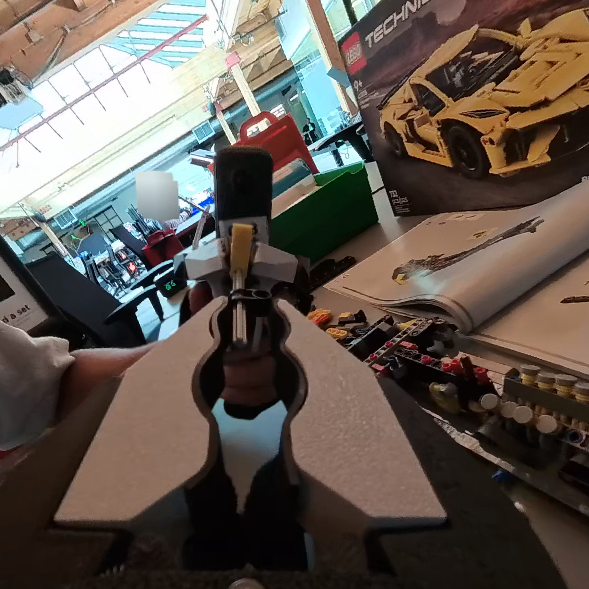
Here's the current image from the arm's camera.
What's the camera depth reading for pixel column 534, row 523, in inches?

6.6 in, roughly.

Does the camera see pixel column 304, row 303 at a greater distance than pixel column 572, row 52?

No

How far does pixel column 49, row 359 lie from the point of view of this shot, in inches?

14.7 in or so.

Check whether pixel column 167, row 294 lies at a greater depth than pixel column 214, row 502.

Yes

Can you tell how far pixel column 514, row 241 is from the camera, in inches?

I'd say 13.3 in.

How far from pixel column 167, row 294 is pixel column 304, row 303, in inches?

Approximately 34.1 in.

